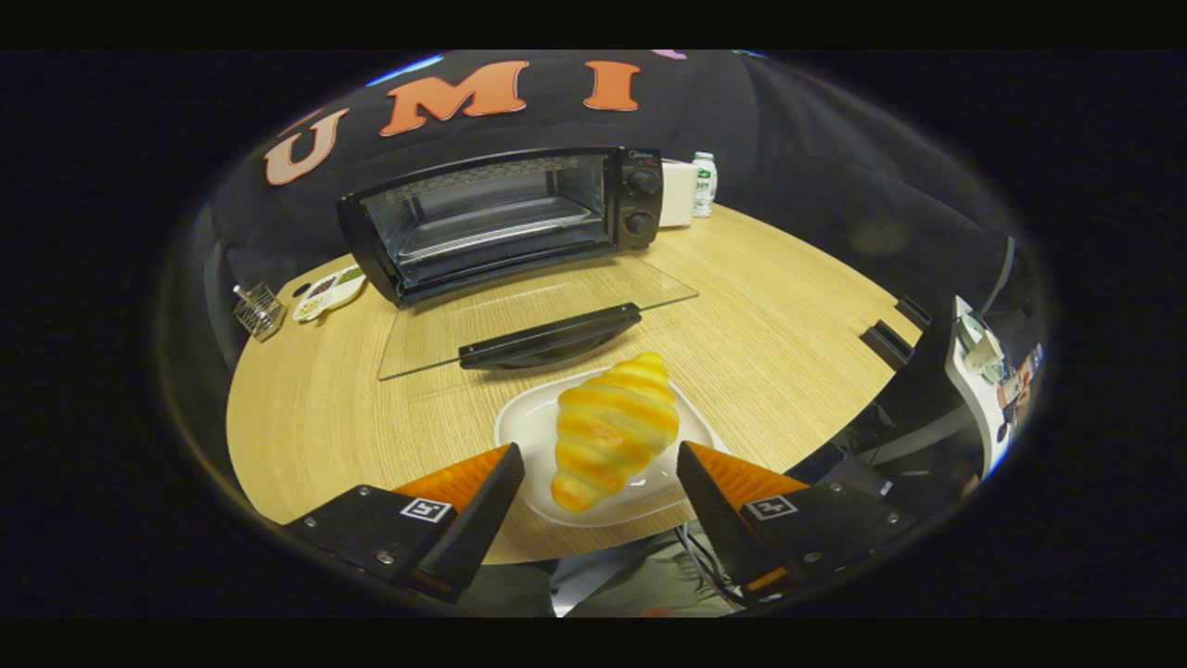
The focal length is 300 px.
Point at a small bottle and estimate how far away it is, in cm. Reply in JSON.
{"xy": [704, 183], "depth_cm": 48.9}
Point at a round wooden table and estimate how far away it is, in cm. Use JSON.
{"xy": [788, 316], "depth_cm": 31.0}
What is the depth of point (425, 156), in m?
0.518
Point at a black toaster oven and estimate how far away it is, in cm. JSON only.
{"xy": [505, 218], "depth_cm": 38.1}
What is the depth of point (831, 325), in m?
0.302
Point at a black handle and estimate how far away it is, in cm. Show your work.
Location: (552, 340)
Edges: (462, 367), (642, 318)
Size in pixels = √((642 − 462)² + (367 − 318)²) = 187 px
Physical size ≈ 15.1 cm
Depth = focal length × physical size ÷ size in pixels = 300 × 15.1 ÷ 187 = 24.2 cm
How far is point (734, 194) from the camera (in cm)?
89.3
